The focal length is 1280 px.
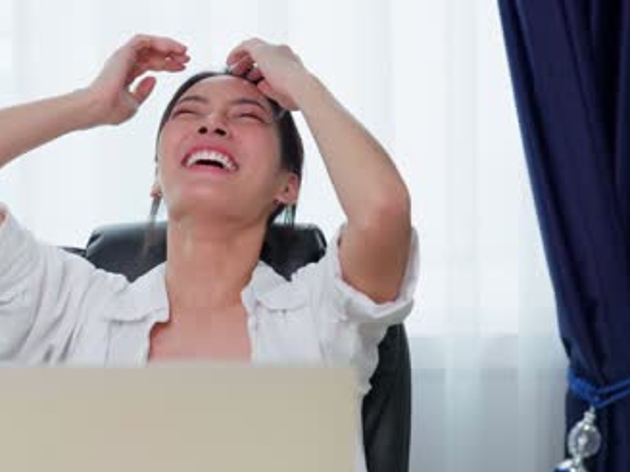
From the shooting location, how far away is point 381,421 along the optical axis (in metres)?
1.80

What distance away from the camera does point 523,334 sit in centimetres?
255

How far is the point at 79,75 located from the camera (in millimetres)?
2414

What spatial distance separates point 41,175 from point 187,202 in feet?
1.83

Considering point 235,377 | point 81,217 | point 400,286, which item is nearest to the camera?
point 235,377

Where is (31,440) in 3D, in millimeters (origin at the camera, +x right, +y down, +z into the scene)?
(-188, 136, 839)

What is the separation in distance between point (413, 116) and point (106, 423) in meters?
1.77

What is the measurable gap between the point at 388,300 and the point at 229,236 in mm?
297

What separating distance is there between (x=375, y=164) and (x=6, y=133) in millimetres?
553

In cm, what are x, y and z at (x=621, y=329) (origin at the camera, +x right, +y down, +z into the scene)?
(58, 18, 253)

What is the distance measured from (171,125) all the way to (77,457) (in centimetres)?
118

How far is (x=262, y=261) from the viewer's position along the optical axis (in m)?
2.07

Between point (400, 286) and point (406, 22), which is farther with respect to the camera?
point (406, 22)

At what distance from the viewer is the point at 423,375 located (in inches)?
99.2

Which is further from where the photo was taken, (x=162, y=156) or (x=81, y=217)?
(x=81, y=217)

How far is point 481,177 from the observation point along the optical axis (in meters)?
2.59

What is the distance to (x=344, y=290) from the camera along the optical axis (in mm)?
1809

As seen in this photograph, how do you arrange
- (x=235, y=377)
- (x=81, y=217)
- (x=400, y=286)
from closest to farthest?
1. (x=235, y=377)
2. (x=400, y=286)
3. (x=81, y=217)

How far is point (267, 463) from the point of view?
0.87 metres

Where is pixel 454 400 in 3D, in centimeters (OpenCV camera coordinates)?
(27, 32, 253)

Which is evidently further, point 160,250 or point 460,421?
point 460,421

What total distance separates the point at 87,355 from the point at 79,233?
566 mm

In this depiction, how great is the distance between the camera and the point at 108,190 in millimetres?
2402
